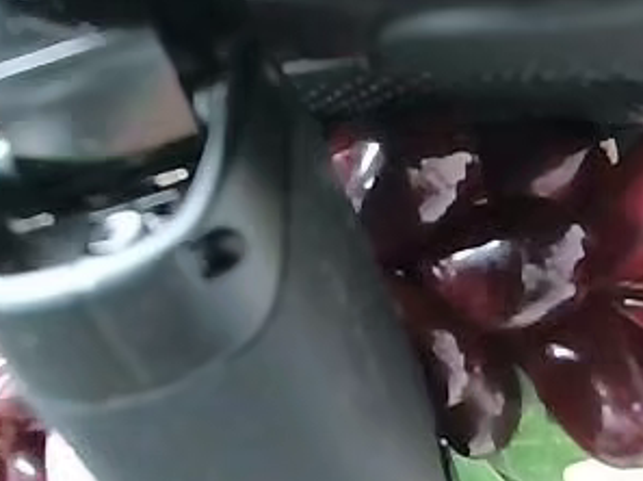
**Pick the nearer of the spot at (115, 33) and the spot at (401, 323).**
spot at (115, 33)

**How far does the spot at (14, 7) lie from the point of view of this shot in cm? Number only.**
5.5

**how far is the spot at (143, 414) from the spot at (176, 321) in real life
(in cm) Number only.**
1.1

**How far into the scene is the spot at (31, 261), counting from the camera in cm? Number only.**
5.6

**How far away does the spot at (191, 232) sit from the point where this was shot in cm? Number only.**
5.3

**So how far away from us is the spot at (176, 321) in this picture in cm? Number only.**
5.5

